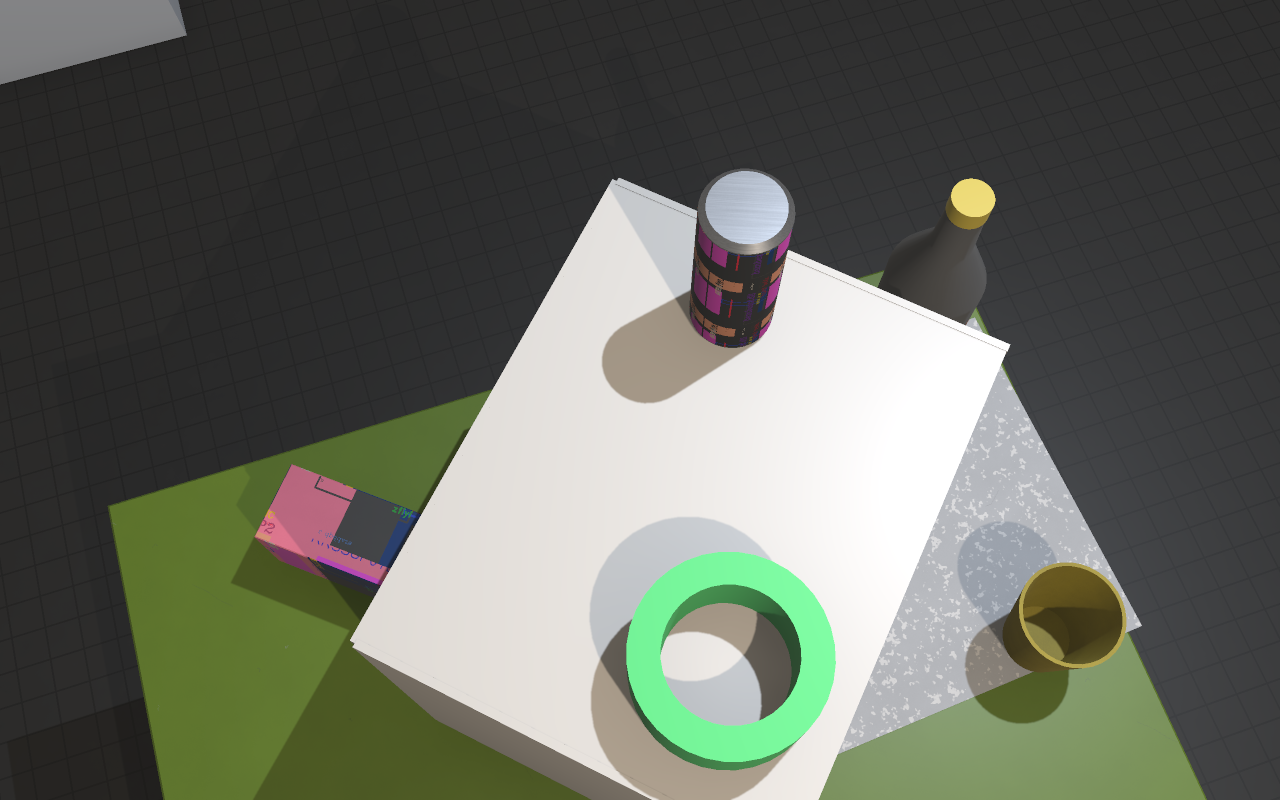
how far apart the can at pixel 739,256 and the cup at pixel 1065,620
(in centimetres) Close to 54.6 cm.
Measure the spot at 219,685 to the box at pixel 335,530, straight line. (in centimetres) Looks like 17.0 cm.
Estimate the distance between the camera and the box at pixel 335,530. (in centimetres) The box at pixel 335,530 sits about 102.4 cm away.
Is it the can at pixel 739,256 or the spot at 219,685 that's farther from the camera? Farther: the spot at 219,685
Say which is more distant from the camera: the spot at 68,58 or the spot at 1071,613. The farther one is the spot at 68,58.
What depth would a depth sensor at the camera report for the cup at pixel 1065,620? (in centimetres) I'd estimate 106.7 cm.
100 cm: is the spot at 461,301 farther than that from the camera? Yes
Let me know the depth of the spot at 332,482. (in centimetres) I'd say 103.8 cm.
